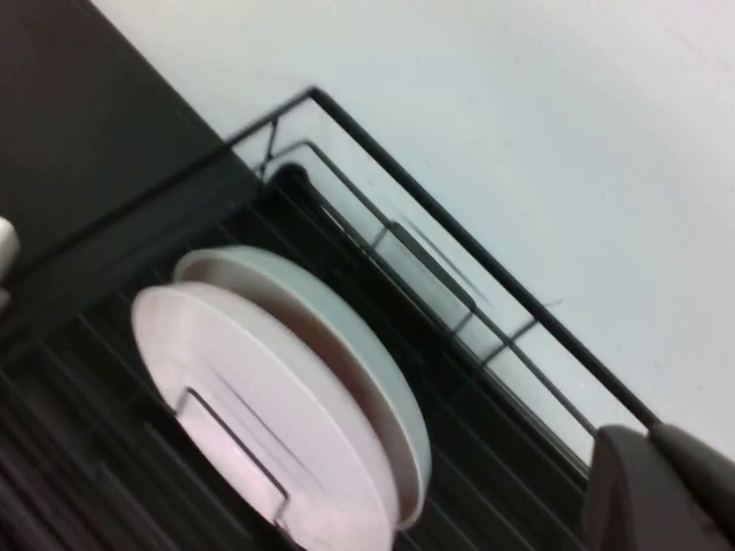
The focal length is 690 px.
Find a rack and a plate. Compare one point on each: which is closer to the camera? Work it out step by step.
Rack: pixel (103, 473), depth ≈ 43.9 cm
Plate: pixel (261, 276), depth ≈ 33.9 cm
Depths: 33.9 < 43.9
Answer: plate
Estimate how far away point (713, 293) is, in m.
0.379
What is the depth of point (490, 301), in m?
0.492
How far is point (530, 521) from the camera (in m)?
0.499
